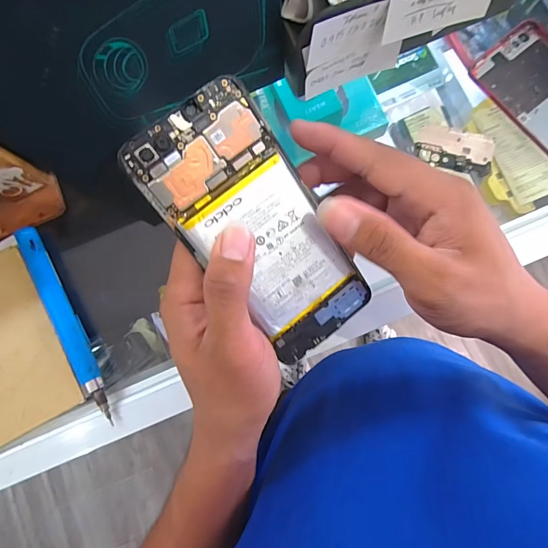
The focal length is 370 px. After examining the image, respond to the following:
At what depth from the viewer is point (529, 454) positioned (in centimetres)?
18.3

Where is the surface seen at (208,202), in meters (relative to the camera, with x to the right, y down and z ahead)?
(-0.034, -0.037, 0.191)

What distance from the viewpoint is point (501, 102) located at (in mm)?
321

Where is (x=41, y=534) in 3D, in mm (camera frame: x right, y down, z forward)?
(-873, 978, 1399)

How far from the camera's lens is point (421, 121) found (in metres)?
0.556

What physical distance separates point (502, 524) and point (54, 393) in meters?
0.357

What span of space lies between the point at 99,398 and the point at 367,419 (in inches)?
8.79

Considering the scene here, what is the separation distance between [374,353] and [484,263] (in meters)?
0.198

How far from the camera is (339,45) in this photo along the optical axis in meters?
0.289

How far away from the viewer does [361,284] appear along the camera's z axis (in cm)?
23.0

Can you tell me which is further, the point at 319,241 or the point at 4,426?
the point at 4,426

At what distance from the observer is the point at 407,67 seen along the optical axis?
0.591 metres

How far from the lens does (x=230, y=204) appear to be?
0.194 m

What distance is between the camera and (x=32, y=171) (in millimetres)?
324

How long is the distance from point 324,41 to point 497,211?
1.330ft

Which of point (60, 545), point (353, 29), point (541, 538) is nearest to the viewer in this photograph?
point (541, 538)

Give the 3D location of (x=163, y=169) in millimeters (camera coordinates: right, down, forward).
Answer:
(-54, -51, 181)

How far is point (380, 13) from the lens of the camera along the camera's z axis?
271 mm

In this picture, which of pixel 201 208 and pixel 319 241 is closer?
pixel 201 208

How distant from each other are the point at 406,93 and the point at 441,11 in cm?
32.6

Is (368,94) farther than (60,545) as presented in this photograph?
No

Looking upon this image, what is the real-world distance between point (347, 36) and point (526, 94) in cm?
16.9

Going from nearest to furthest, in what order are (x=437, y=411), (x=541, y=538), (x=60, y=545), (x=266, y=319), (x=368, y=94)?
(x=541, y=538), (x=266, y=319), (x=437, y=411), (x=368, y=94), (x=60, y=545)
